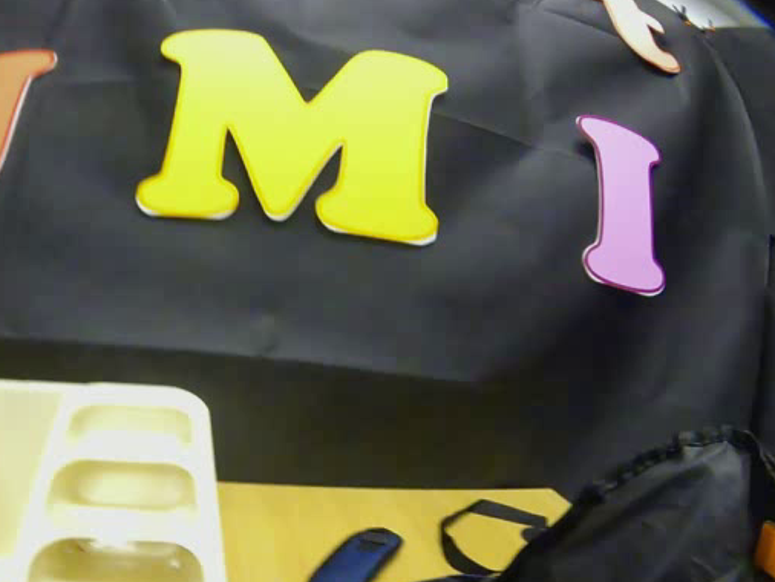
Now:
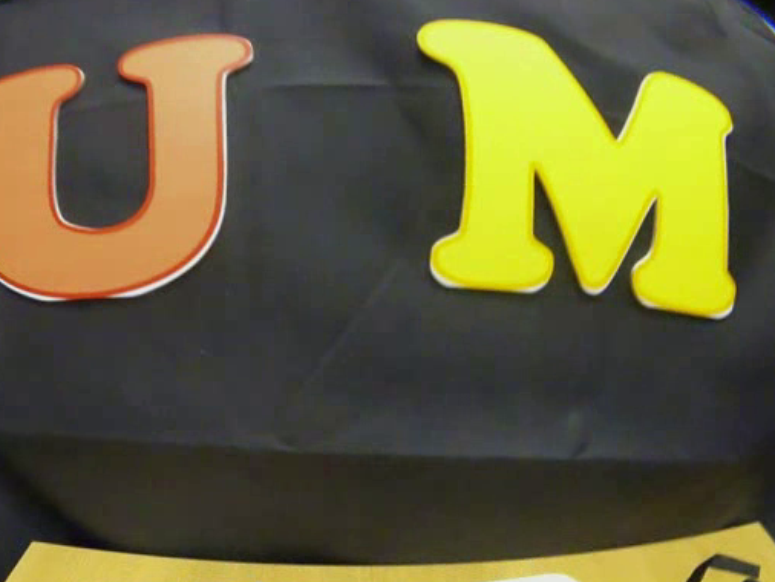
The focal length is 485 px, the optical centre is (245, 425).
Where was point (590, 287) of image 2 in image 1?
[274, 214]
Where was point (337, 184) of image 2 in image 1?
[76, 145]
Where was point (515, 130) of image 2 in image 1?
[217, 102]
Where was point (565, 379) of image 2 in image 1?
[253, 289]
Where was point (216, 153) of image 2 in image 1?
[6, 127]
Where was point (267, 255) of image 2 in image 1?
[19, 193]
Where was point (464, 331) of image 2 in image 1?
[166, 249]
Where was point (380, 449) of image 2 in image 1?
[84, 342]
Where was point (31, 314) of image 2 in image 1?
out of view
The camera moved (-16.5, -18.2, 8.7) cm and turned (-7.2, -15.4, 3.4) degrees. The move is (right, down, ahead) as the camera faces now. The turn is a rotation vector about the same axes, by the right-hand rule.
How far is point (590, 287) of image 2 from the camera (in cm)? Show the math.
Match in image 1: (274, 214)
Lens distortion: too large to triangulate
Depth by eye ≈ 33.1 cm
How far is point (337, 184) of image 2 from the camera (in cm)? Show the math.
Match in image 1: (76, 145)
Lens distortion: too large to triangulate
Depth by eye ≈ 33.1 cm
